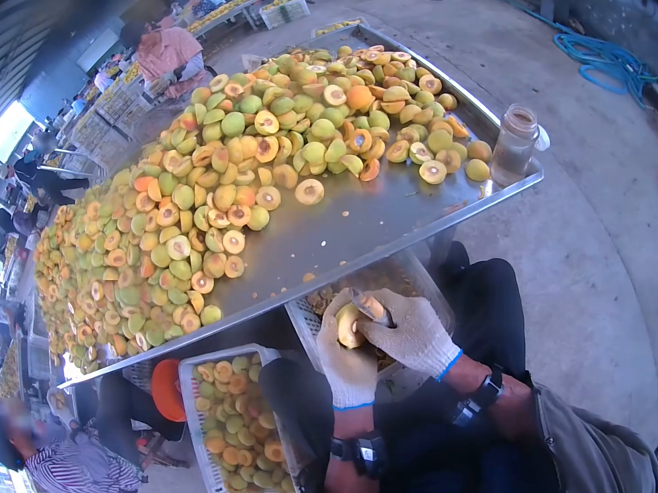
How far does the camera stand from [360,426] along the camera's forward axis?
325 mm

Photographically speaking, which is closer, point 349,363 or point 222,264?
point 349,363

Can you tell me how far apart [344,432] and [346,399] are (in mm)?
56

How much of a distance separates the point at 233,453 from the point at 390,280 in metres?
0.787

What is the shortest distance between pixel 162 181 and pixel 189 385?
64.2 cm

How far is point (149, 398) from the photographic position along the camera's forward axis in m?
0.922

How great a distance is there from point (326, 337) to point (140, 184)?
647 millimetres

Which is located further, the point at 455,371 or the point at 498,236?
the point at 498,236

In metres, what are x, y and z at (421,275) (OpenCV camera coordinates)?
(0.237, 0.072, 0.673)

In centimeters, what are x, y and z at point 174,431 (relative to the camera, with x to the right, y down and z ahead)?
(-73.0, 85.9, 91.1)

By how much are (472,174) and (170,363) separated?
1.188 metres

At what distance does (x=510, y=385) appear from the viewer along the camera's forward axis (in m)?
0.281

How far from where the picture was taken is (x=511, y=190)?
493 millimetres

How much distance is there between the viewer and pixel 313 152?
0.633 metres

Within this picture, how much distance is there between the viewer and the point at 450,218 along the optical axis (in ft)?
1.628

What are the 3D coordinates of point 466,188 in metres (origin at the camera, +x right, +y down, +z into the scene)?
(0.321, -0.138, 0.575)

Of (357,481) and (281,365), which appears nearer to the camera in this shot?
(357,481)

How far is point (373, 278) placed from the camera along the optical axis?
3.010 ft

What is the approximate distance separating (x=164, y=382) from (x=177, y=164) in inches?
32.31

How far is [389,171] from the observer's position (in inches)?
26.18

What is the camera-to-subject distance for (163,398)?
811 mm

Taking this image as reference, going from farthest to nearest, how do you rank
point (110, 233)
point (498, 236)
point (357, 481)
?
point (498, 236), point (110, 233), point (357, 481)

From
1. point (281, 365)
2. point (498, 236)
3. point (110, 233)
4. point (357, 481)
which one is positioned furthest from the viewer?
point (498, 236)
